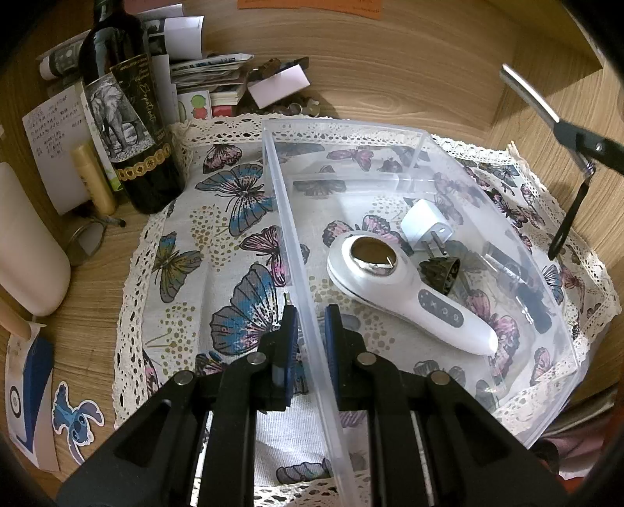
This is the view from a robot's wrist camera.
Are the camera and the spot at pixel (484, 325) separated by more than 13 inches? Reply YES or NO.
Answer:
NO
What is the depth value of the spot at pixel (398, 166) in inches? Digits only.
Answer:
8.8
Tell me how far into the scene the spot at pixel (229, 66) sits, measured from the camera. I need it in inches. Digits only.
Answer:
7.2
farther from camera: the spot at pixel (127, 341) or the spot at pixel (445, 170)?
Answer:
spot at pixel (445, 170)
